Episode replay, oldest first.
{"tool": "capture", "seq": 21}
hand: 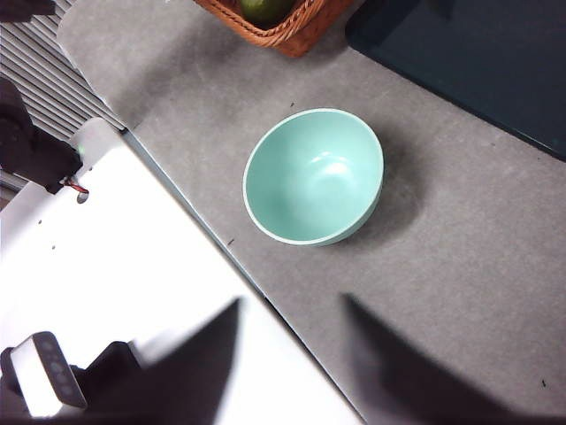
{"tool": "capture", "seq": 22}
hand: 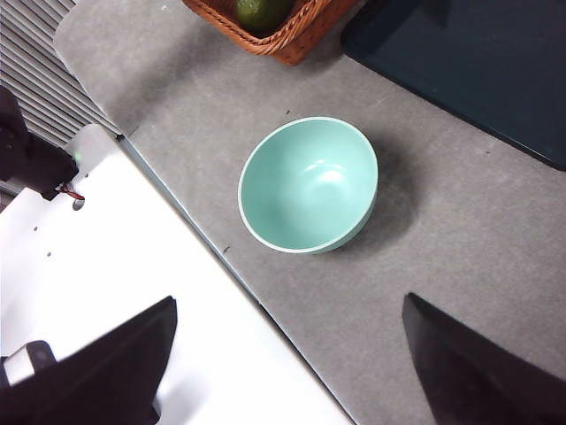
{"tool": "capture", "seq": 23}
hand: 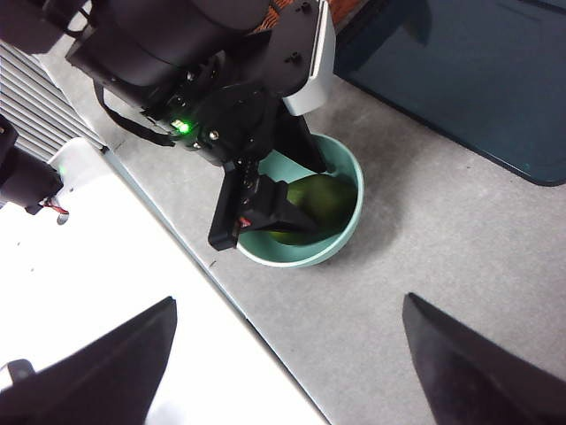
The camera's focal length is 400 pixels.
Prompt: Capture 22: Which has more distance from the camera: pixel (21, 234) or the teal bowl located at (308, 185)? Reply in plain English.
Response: The more distant is pixel (21, 234).

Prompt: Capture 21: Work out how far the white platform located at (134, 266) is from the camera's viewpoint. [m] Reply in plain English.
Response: About 0.427m.

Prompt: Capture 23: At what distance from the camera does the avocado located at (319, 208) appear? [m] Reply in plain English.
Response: Approximately 0.319m.

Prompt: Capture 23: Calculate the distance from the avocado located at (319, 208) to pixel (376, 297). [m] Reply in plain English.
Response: My estimate is 0.087m.

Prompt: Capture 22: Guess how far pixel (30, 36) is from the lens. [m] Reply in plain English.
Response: 0.987m from the camera.

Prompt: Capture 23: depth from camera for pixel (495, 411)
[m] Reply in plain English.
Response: Somewhere near 0.077m.

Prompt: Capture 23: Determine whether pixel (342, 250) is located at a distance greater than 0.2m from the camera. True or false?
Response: true

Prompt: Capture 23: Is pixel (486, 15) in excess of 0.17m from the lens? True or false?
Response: true

